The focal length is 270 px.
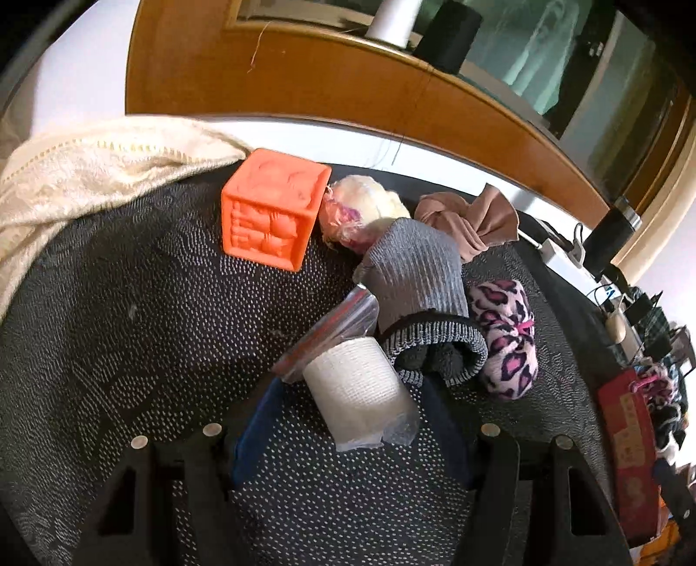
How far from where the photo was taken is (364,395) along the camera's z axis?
0.322ft

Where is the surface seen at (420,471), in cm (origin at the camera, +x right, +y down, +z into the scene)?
(3.5, 8.5, 11.6)

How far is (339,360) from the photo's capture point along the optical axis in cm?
10.3

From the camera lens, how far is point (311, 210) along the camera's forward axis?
5.24 inches

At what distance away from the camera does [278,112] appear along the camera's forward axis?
22.7 cm

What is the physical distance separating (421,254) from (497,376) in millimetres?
84

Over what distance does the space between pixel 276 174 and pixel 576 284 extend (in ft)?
1.54

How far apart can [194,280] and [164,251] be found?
37 mm

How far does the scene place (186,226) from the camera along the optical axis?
6.43 inches

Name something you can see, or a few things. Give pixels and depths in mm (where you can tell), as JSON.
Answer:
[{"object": "tan knotted cloth", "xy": [470, 222], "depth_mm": 196}, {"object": "cream cloth", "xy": [73, 183]}, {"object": "orange cube", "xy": [272, 207], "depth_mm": 127}, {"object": "pink leopard sock ball", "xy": [509, 340], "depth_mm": 140}, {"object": "white bandage roll", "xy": [355, 383], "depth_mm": 100}, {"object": "grey sock", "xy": [417, 283], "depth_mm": 125}]

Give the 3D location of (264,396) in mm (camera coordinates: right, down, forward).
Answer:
(-31, 32, 88)

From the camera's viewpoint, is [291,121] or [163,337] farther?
[291,121]

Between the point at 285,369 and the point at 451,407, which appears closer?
the point at 451,407

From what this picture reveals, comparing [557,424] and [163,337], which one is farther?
[557,424]

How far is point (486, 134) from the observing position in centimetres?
30.3

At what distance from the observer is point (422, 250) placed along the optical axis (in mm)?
137

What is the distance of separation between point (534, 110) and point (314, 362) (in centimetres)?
70.7

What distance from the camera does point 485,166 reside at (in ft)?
1.18
